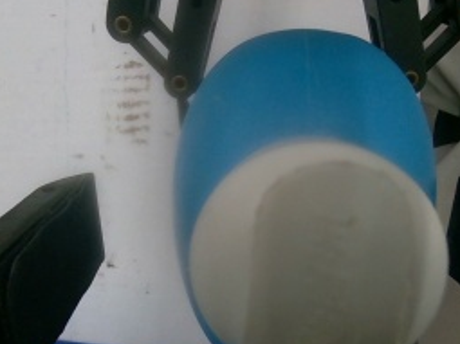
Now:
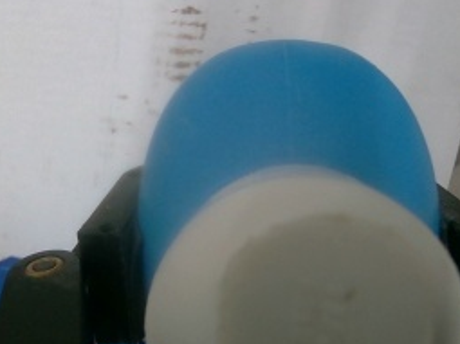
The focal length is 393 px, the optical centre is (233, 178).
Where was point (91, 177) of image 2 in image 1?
hidden
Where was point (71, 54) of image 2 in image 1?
[22, 122]
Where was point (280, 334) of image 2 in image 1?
moved
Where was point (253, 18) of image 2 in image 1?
hidden
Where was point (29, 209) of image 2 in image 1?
out of view
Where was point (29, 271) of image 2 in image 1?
on the gripper
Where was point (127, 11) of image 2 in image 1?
[72, 73]
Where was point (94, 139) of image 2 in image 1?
hidden
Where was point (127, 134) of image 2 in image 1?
hidden
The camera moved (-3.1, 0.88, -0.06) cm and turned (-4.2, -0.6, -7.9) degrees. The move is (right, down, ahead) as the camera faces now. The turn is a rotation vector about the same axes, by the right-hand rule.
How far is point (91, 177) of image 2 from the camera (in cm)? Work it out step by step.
Same point in image 1: hidden, so can't triangulate
Depth by eye ≈ 36.8 cm
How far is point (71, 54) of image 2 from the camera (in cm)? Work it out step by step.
Same point in image 1: (22, 122)
Lens distortion: small
Corrected for the turn = (22, 122) rotated by (4.2, 0.6, 7.9) degrees = (36, 64)
Shift in x = 36 - 71 = -35 px
Pixels from centre = 36 - 233 = -197 px
Depth = (focal length · move right - pixels from centre · move ahead) / shift = (393 · (-3.1) - (-197) · (-0.06)) / (-35) = (-1218.3 - 11.82) / (-35) = -1230.12 / (-35) = 35.1 cm
